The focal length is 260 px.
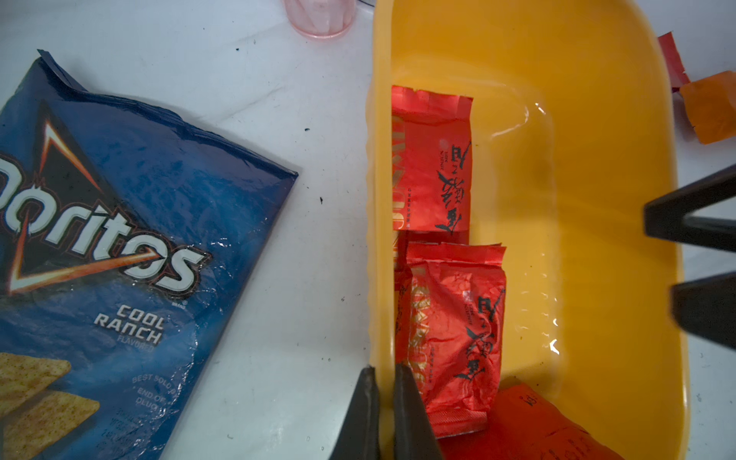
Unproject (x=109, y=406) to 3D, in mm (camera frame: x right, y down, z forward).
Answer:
(-139, 88, 136)

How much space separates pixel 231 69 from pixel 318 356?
197 millimetres

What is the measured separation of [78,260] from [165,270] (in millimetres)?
43

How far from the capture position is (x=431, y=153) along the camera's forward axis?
148mm

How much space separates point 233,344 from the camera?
0.159 meters

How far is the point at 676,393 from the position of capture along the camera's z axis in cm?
13.5

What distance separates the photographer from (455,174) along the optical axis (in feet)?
0.495

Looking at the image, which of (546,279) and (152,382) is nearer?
(152,382)

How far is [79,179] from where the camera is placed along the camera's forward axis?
0.490 feet

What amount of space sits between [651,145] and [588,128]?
0.035 meters

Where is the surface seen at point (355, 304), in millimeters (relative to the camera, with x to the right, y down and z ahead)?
(-11, 48, 173)

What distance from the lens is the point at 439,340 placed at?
128 mm

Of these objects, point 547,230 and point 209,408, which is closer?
point 209,408

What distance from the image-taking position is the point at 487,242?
18.1 centimetres

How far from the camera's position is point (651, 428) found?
0.142 meters

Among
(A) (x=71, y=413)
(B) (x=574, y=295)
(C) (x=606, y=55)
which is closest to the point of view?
(A) (x=71, y=413)

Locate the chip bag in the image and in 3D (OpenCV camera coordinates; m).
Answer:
(119, 199), at (-0.149, -0.016, 0.151)

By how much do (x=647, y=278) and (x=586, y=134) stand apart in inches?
3.55
